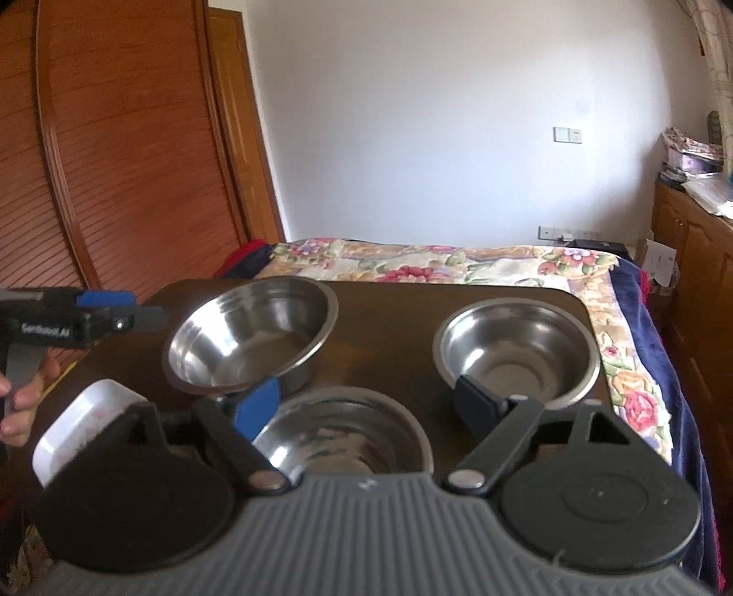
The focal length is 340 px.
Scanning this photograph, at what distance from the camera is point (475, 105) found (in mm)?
1530

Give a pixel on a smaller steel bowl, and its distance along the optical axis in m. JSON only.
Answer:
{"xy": [518, 351], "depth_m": 0.264}

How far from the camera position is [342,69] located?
164.0 centimetres

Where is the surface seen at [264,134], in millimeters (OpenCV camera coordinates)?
(-733, -1147, 2009)

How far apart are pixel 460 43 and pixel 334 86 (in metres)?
0.786

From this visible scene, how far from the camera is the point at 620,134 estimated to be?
1261 mm

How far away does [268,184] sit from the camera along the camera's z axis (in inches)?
84.15

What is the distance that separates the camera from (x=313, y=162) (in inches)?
80.32

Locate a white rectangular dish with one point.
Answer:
(83, 417)

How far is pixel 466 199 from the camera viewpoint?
184.0 cm

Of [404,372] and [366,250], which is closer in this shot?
[404,372]

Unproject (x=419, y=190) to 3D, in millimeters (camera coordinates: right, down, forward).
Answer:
(287, -666, 1916)

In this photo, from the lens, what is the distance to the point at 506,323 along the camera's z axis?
0.868 ft

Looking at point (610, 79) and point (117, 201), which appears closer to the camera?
point (117, 201)

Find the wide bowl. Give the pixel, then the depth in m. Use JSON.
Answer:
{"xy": [250, 342], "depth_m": 0.343}

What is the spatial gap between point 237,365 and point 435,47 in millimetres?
1876

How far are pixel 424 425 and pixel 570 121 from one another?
6.066 ft

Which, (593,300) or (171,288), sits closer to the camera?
(171,288)

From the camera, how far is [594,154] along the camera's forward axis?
4.569ft

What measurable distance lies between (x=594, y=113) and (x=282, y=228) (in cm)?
216.6
